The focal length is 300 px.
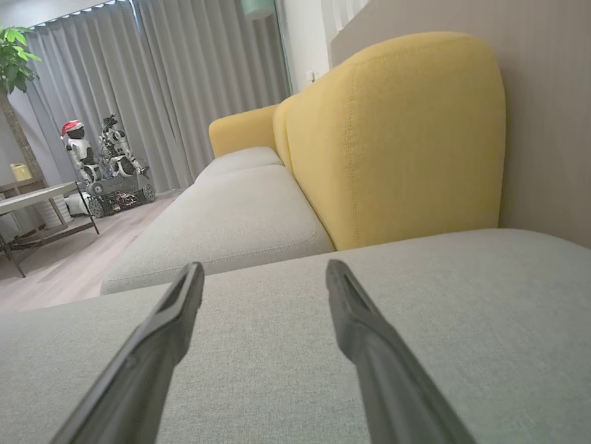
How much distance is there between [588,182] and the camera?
0.479 m

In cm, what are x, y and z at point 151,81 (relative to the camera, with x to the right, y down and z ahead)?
(-164.6, -160.1, 340.3)

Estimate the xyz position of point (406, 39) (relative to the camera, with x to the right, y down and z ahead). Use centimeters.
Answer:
(18.9, -31.2, 56.4)

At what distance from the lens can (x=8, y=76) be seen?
2.537 meters

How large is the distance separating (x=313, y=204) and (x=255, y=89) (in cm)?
304.9

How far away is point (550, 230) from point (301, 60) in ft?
8.086

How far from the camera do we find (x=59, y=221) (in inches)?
115.12

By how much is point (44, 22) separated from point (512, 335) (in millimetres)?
4651

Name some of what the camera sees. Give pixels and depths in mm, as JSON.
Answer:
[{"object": "low table", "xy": [14, 206], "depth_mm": 1673}]

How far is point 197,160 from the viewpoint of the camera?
371.6 centimetres

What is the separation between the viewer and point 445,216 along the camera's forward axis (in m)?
0.609

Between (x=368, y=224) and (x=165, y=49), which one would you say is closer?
(x=368, y=224)

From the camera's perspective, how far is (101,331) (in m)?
0.362

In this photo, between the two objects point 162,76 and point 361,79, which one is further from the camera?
point 162,76

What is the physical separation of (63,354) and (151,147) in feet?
12.264

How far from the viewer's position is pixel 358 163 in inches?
22.59

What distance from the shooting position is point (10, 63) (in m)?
2.523

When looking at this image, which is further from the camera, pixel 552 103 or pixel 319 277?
pixel 552 103
